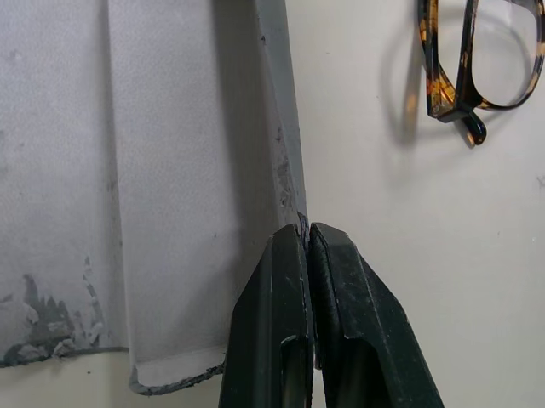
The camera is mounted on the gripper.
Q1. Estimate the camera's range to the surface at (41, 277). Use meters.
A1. 0.098 m

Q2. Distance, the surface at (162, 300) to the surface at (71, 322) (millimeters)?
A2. 28 mm

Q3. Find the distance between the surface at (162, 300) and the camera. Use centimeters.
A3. 9.7 cm

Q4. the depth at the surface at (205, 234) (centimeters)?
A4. 10.4 cm

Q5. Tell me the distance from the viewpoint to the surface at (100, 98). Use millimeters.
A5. 107 mm

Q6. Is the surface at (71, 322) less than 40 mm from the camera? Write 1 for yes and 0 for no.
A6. 0

